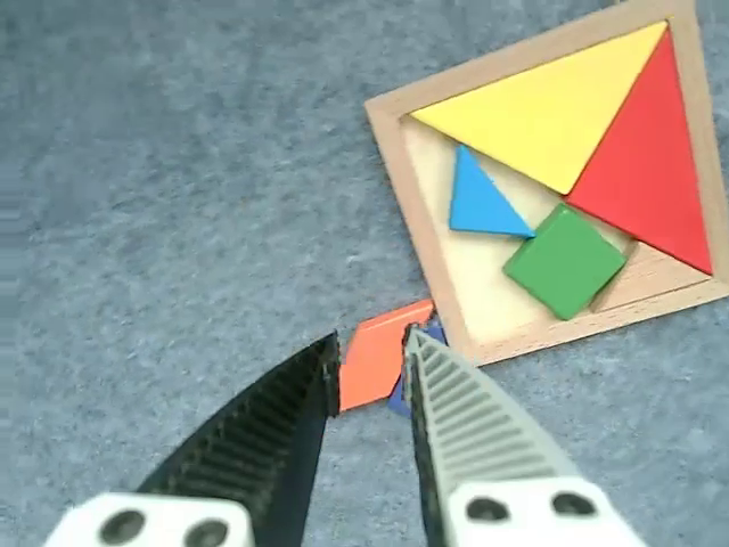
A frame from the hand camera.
The distance between the camera and the green square comes out to 20.9 cm.
The distance between the camera and the small blue triangle at pixel (480, 207) comes out to 20.5 cm.
The distance between the camera and the yellow triangle at pixel (540, 120) comes out to 19.3 cm.
The green square is roughly 3.6 cm across.
The green square at pixel (567, 261) and the yellow triangle at pixel (540, 120) sit about 5.7 cm from each other.
